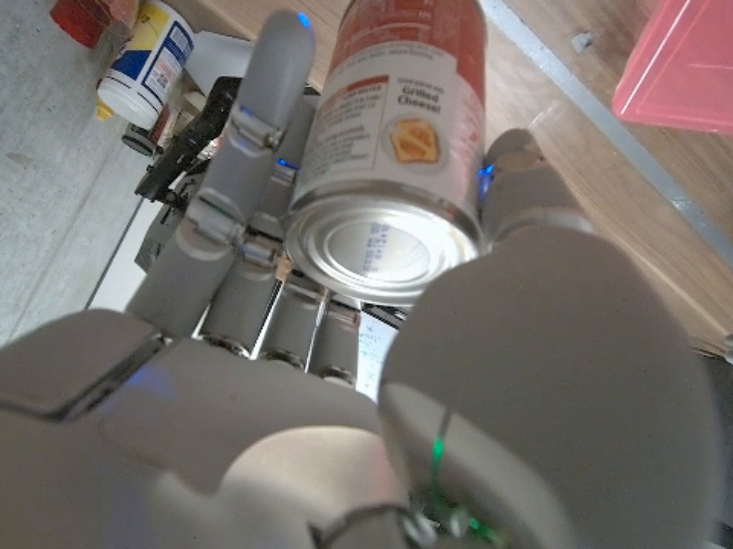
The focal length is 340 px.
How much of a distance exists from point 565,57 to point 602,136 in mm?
107

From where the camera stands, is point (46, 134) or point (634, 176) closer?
point (634, 176)

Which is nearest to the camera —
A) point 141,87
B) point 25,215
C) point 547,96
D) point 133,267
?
point 547,96

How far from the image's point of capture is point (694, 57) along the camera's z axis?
0.847ft

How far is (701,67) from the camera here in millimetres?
259

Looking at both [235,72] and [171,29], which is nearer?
[171,29]

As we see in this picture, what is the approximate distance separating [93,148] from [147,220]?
0.948m

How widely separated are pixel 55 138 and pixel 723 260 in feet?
4.482

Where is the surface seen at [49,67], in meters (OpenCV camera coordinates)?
(-0.695, -0.418, 0.696)

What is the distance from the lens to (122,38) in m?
0.645

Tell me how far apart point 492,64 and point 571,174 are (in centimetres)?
18.4

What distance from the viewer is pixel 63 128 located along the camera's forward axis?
839 mm

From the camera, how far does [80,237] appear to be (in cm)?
126.7

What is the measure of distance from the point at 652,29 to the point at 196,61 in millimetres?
864

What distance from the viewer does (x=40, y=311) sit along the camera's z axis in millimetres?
1203

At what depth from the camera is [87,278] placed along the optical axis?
1.588m

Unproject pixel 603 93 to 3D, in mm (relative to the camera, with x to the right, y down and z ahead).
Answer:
(223, -158, 344)

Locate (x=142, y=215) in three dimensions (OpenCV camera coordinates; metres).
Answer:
(-1.322, -0.319, 1.901)

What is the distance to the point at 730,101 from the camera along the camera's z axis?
25.7 cm

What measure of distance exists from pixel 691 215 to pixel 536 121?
227 millimetres

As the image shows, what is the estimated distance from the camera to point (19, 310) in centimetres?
104.0

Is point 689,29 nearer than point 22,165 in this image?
Yes

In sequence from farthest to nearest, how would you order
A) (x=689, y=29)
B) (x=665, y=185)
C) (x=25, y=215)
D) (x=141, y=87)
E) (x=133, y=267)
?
(x=133, y=267)
(x=25, y=215)
(x=141, y=87)
(x=665, y=185)
(x=689, y=29)
